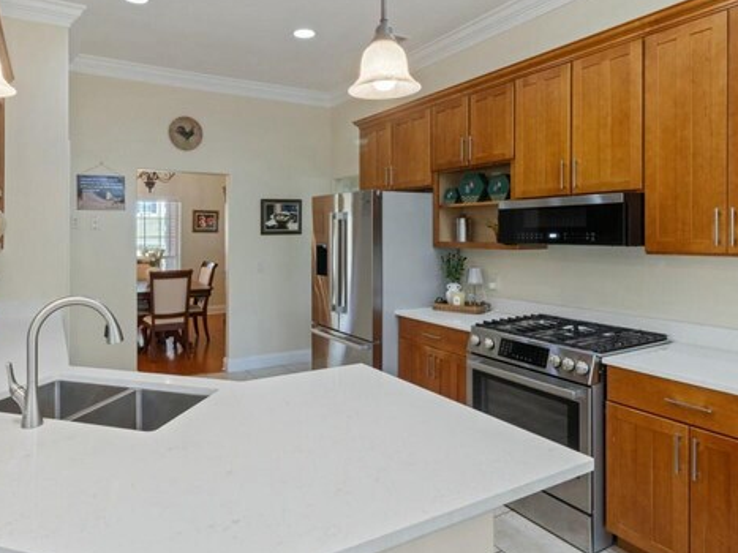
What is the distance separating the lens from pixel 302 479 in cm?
109

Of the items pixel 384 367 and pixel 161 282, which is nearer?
pixel 384 367

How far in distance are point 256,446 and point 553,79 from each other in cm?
271

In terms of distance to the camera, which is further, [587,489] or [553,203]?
[553,203]

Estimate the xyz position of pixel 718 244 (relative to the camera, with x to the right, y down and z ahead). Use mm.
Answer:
(1503, -140, 2402)

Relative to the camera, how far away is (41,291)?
11.2ft

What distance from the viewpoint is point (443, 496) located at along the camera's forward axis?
3.41 ft

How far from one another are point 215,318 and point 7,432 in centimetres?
806

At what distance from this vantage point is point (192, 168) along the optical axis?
5155mm

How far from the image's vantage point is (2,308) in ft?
10.9

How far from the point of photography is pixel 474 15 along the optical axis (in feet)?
12.4

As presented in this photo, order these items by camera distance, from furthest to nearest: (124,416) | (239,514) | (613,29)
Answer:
(613,29), (124,416), (239,514)

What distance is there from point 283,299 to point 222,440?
14.8 ft

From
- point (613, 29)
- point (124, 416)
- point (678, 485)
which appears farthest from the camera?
point (613, 29)

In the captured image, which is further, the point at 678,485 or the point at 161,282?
the point at 161,282

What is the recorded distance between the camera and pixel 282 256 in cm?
573

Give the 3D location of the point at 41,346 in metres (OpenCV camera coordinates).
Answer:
(-1.53, 0.33, 2.37)

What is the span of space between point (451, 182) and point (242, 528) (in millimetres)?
3401

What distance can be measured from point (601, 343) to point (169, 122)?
14.0 feet

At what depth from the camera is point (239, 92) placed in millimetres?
5357

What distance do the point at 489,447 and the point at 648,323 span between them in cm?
209

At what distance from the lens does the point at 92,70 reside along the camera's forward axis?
15.1ft

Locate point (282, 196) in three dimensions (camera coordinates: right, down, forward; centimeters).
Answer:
(-96, -87, 573)
